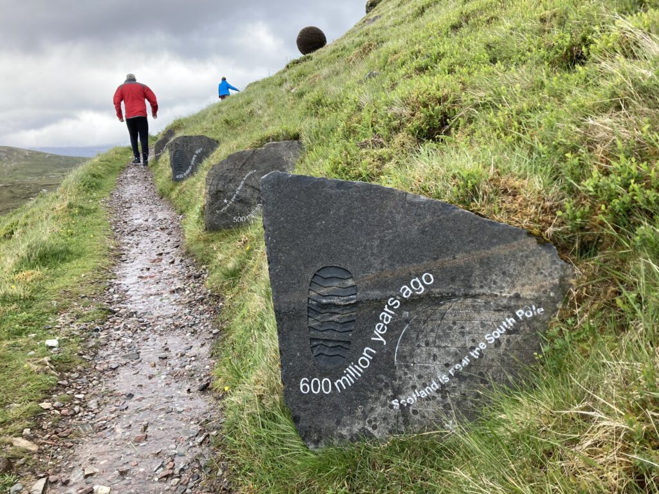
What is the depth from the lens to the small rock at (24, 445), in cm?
425.4
